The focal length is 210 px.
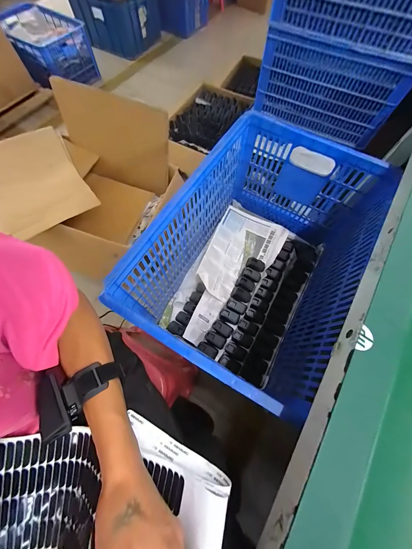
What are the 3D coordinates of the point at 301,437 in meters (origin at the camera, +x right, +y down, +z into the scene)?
(0.129, 0.219, 0.284)

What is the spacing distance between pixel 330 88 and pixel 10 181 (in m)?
1.324

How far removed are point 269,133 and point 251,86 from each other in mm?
1121

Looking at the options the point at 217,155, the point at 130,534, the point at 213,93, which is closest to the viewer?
the point at 130,534

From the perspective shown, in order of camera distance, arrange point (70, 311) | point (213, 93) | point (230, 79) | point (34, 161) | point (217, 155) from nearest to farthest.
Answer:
point (70, 311)
point (217, 155)
point (34, 161)
point (213, 93)
point (230, 79)

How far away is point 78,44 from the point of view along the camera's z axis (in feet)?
4.737

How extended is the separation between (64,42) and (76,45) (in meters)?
0.100

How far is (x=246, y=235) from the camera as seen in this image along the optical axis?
0.862 metres

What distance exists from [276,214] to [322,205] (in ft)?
0.587

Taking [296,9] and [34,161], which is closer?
[296,9]

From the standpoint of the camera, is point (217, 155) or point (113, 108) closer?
point (217, 155)

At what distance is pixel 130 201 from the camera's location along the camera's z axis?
1049mm

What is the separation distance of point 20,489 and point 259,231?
88.0cm

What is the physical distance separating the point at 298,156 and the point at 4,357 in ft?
3.986

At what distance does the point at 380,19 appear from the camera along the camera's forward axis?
26.18 inches

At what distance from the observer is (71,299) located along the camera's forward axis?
0.277 metres

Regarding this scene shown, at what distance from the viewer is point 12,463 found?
0.276 m

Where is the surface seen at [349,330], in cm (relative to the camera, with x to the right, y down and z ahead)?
(22.5, 8.8, 33.2)

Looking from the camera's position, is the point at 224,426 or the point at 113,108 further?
the point at 224,426

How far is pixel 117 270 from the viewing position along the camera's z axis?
0.425m

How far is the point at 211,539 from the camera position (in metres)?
0.213

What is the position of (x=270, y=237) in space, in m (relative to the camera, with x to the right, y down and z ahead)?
(0.259, -0.150, 0.845)

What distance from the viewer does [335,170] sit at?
624mm
